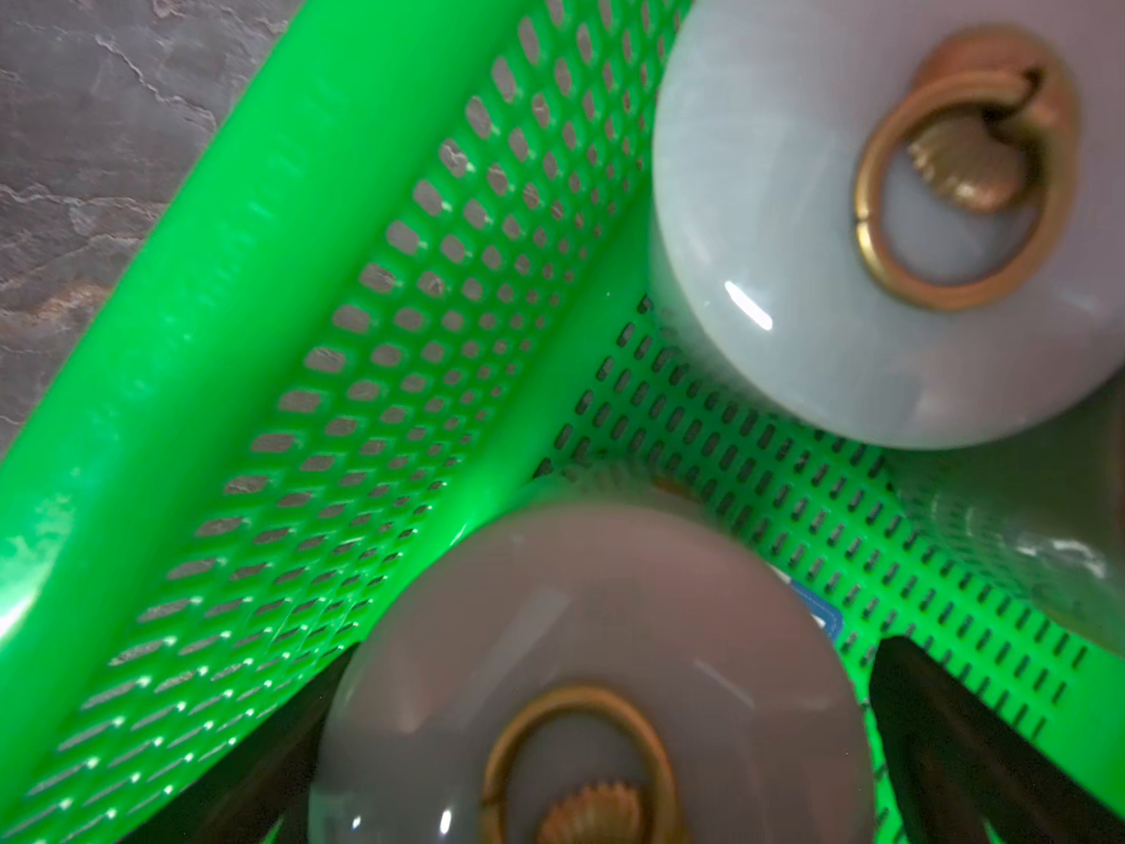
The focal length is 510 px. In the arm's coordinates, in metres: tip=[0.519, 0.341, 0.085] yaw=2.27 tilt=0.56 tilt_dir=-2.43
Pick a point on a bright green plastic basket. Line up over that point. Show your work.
Bright green plastic basket: at (166, 346)
Spot straight below the gripper: (625, 673)
Offset right in the picture ≈ -0.059 m
Offset up in the picture ≈ 0.051 m
Picture right, in the arm's axes = (cos(yaw), sin(yaw)) = (cos(2.27), sin(2.27)) = (-0.644, 0.765)
Picture up, in the arm's axes = (-sin(yaw), cos(yaw)) = (-0.765, -0.644)
Move = offset right · picture right + offset up · picture up = -0.059 · (-0.644, 0.765) + 0.051 · (-0.765, -0.644) = (-0.001, -0.078) m
New position = tip + move = (0.519, 0.341) + (-0.001, -0.078) = (0.518, 0.263) m
Distance to move = √((-0.001)² + (-0.078)²) = 0.078 m
Already lined up (within 0.02 m)? 0.078 ≥ 0.02, so no
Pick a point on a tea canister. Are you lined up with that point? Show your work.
Tea canister: at (589, 644)
Spot straight below the gripper: (625, 673)
Offset right in the picture ≈ -0.005 m
Offset up in the picture ≈ 0.016 m
Picture right, in the arm's axes = (cos(yaw), sin(yaw)) = (cos(2.27), sin(2.27)) = (-0.644, 0.765)
Picture up, in the arm's axes = (-sin(yaw), cos(yaw)) = (-0.765, -0.644)
Move = offset right · picture right + offset up · picture up = -0.005 · (-0.644, 0.765) + 0.016 · (-0.765, -0.644) = (-0.009, -0.014) m
New position = tip + move = (0.519, 0.341) + (-0.009, -0.014) = (0.510, 0.327) m
Distance to move = √((-0.009)² + (-0.014)²) = 0.017 m
Lined up (within 0.02 m)? 0.017 < 0.02, so yes
